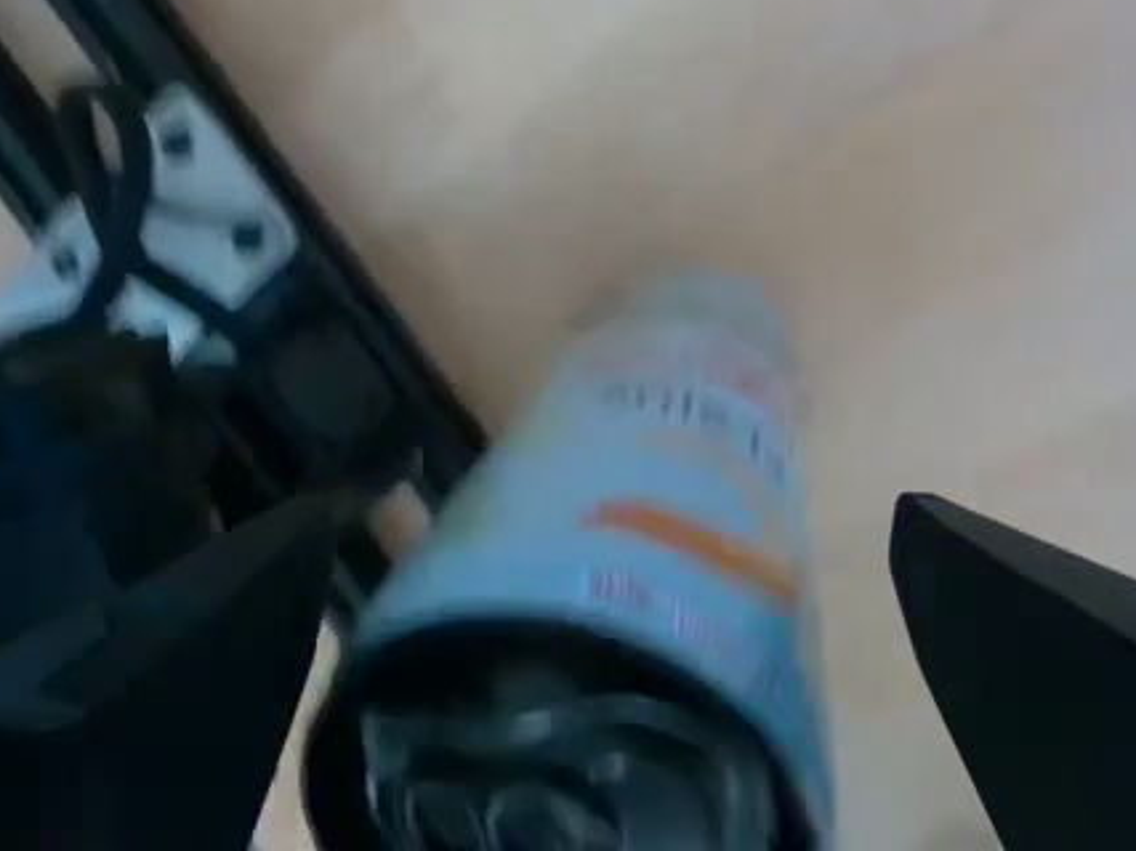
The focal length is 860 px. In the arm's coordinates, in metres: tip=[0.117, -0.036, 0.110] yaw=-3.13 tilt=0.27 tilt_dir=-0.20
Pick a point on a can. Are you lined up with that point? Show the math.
Can: pixel (610, 562)
Where the gripper would land: (595, 531)
Offset right in the picture ≈ 0.004 m
Offset up in the picture ≈ 0.002 m
Picture right, in the arm's axes = (cos(yaw), sin(yaw)) = (cos(-3.13), sin(-3.13)) = (-1.000, -0.012)
Picture up, in the arm's axes = (-sin(yaw), cos(yaw)) = (0.012, -1.000)
Move = offset right · picture right + offset up · picture up = 0.004 · (-1.000, -0.012) + 0.002 · (0.012, -1.000) = (-0.004, -0.002) m
Goal = tip + move = (0.117, -0.036) + (-0.004, -0.002) = (0.113, -0.038) m
Length of the move = √((-0.004)² + (-0.002)²) = 0.004 m
Lined up (within 0.02 m)? 0.004 < 0.02, so yes
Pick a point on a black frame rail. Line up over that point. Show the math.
Black frame rail: pixel (328, 347)
Where the gripper would land: (595, 531)
Offset right in the picture ≈ -0.089 m
Offset up in the picture ≈ -0.007 m (measured parallel to the ground, though from here the point appears above the landing spot)
Picture right, in the arm's axes = (cos(yaw), sin(yaw)) = (cos(-3.13), sin(-3.13)) = (-1.000, -0.012)
Picture up, in the arm's axes = (-sin(yaw), cos(yaw)) = (0.012, -1.000)
Move = offset right · picture right + offset up · picture up = -0.089 · (-1.000, -0.012) + (-0.007) · (0.012, -1.000) = (0.089, 0.008) m
Goal = tip + move = (0.117, -0.036) + (0.089, 0.008) = (0.206, -0.028) m
Length of the move = √(0.089² + 0.008²) = 0.089 m
Lined up before the move (within 0.02 m)? 0.089 ≥ 0.02, so no
